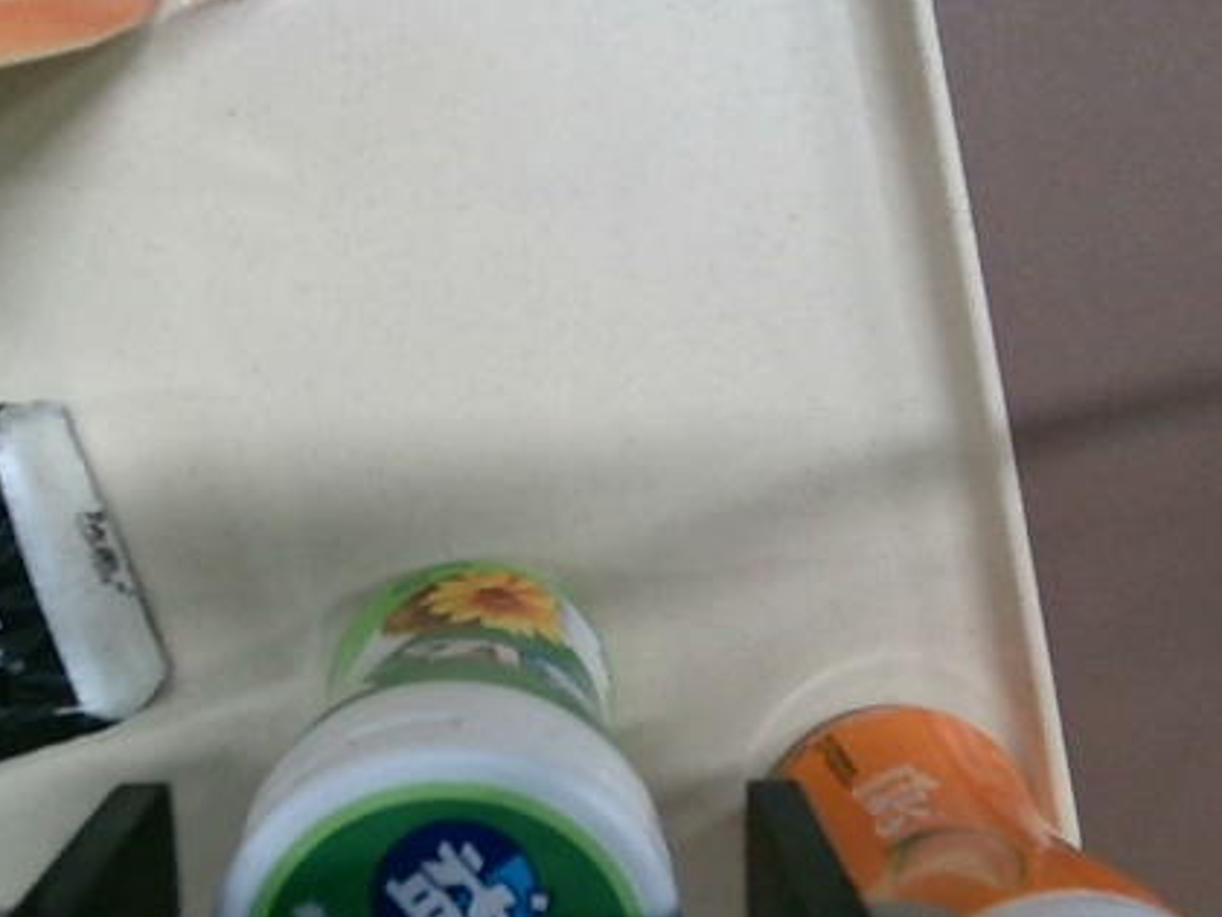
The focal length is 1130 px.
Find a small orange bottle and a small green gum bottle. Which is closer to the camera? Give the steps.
Small orange bottle: pixel (964, 839), depth: about 16.5 cm
Small green gum bottle: pixel (446, 889), depth: about 12.1 cm
Compare the depths: 12.1 < 16.5
Closer to the camera: small green gum bottle
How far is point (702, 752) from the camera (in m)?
0.210
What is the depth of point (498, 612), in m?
0.180
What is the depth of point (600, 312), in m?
0.199
